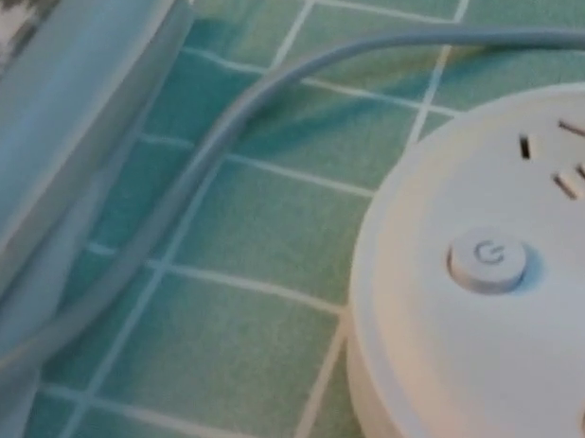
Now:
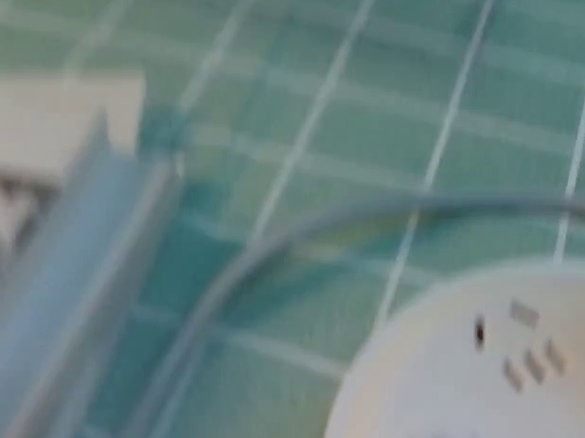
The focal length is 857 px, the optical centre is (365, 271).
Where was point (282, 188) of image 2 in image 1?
[300, 27]
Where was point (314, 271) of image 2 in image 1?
[337, 107]
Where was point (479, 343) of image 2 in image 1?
[525, 157]
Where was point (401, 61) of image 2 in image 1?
out of view
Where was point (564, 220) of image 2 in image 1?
out of view
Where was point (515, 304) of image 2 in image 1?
[562, 123]
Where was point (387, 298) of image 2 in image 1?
[417, 128]
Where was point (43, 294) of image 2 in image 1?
[43, 103]
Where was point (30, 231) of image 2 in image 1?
[28, 31]
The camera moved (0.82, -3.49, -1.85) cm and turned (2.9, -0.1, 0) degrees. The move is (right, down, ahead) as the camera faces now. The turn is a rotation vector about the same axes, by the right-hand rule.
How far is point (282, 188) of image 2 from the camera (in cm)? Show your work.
Match in image 1: (300, 27)
Lens distortion: small
With the camera's turn undone = (300, 27) rotated by (-2.9, 0.1, 0) degrees = (302, 73)
Parallax in y = 73 - 188 = -115 px
Pixels from centre = 73 - 271 = -198 px
Depth = (focal length · move down - pixels from centre · move ahead) / parallax = (857 · (-3.49) - (-198) · (-1.85)) / (-115) = (-2990.93 - 366.3) / (-115) = -3357.23 / (-115) = 29.2 cm
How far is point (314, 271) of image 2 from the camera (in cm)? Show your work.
Match in image 1: (337, 107)
Lens distortion: small
With the camera's turn undone = (337, 107) rotated by (-2.9, 0.1, 0) degrees = (339, 152)
Parallax in y = 152 - 271 = -119 px
Pixels from centre = 152 - 271 = -119 px
Depth = (focal length · move down - pixels from centre · move ahead) / parallax = (857 · (-3.49) - (-119) · (-1.85)) / (-119) = (-2990.93 - 220.15) / (-119) = -3211.08 / (-119) = 27.0 cm
